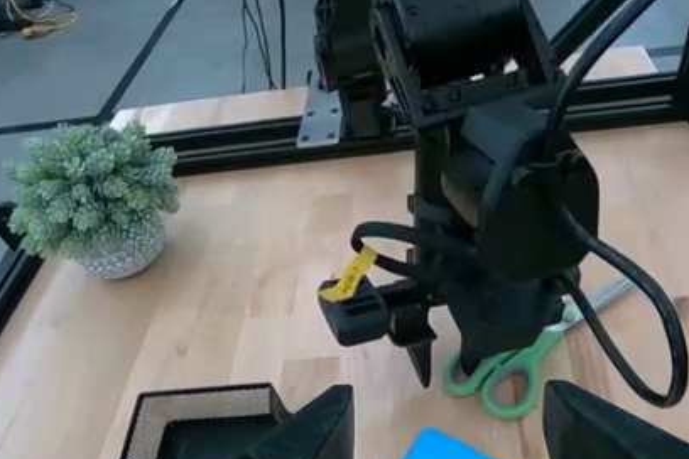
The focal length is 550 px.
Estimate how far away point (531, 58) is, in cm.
27.7
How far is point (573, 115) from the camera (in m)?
0.616
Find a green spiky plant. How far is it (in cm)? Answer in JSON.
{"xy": [95, 186], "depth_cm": 48.6}
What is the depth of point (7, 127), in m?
2.722
